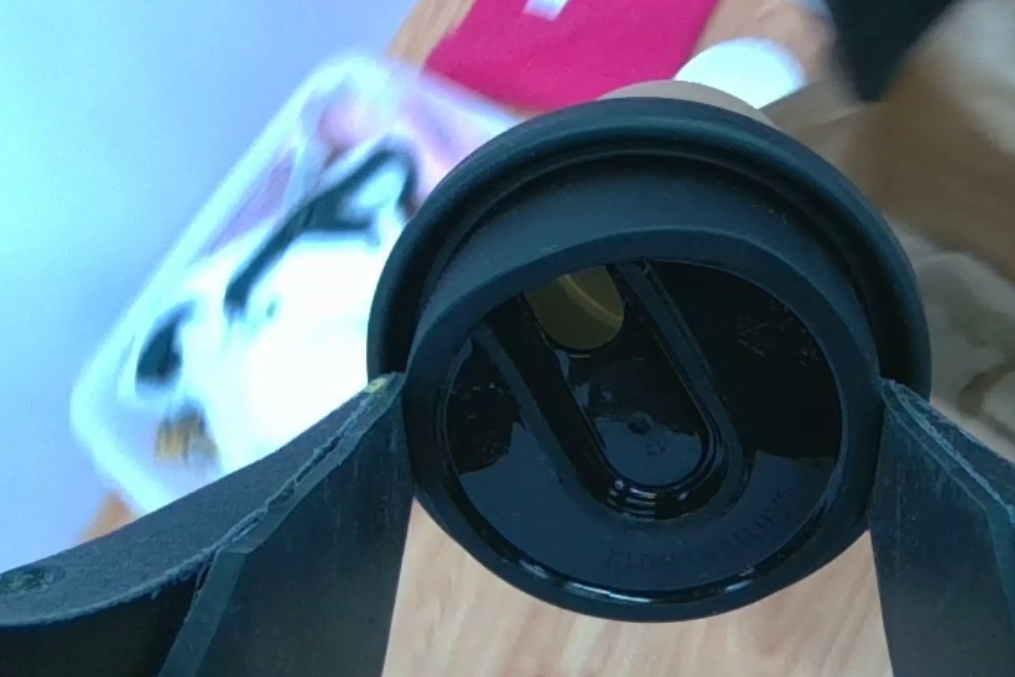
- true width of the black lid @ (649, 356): 8 cm.
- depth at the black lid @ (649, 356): 14 cm.
